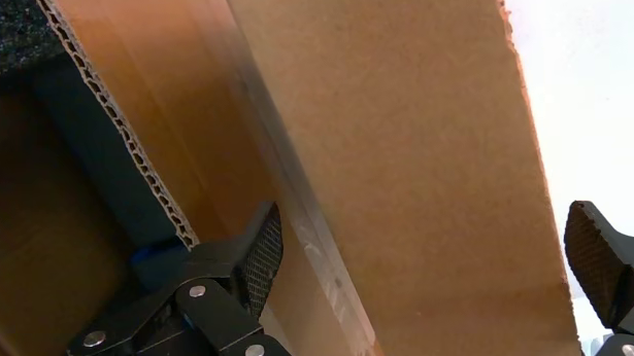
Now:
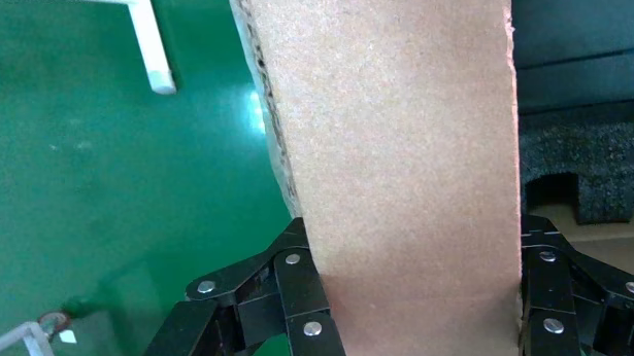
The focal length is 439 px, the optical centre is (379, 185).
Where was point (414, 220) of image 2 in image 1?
moved
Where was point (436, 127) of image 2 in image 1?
moved
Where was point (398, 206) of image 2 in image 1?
moved
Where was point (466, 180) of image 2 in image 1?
moved
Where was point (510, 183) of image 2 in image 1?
moved
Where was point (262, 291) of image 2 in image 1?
on the gripper
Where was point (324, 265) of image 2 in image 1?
moved
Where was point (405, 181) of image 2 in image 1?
moved
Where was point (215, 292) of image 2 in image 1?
on the gripper
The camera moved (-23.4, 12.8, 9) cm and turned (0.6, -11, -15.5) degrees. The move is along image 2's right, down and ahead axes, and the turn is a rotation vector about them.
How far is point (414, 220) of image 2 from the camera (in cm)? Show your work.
In image 1: it moved, so can't triangulate
Depth ≈ 11.1 cm
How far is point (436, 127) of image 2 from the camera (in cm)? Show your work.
In image 1: it moved, so can't triangulate
Depth ≈ 10.2 cm
